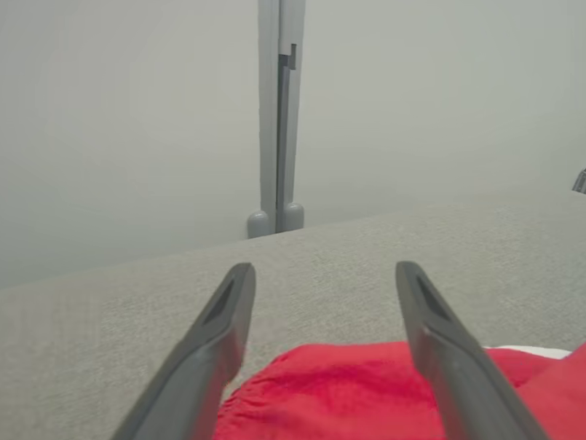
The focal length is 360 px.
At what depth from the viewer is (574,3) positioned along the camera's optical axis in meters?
0.688

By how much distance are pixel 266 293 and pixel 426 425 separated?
0.495 feet

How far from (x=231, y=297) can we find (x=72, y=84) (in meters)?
0.477

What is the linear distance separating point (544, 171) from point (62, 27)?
1.083 meters

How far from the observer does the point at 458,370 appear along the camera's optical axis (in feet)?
0.214

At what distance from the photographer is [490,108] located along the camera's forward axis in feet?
2.446

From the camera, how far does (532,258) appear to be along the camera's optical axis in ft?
1.100

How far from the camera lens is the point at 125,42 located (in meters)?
0.459

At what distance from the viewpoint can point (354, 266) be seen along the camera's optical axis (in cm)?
30.1

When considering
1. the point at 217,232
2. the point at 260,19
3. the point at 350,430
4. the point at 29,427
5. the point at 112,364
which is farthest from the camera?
the point at 217,232

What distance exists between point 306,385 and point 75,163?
467 millimetres

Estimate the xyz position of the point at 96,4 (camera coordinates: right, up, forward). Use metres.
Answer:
(-0.218, 0.240, 0.432)

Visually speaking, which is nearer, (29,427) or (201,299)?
(29,427)

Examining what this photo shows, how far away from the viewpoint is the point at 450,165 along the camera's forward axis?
78.4 cm

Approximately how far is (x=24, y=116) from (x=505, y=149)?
915 millimetres

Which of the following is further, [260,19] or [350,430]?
[260,19]

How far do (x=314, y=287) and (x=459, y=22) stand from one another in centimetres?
60.3

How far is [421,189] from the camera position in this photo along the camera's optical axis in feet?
2.588

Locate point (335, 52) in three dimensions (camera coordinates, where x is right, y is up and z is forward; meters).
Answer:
(0.068, 0.264, 0.576)

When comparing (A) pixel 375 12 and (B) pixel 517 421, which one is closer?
(B) pixel 517 421

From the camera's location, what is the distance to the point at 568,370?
158 millimetres

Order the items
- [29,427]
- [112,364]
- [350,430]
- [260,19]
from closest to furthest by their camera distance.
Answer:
[350,430] → [29,427] → [112,364] → [260,19]

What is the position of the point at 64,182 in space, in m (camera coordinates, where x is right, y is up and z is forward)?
(-0.299, 0.048, 0.503)
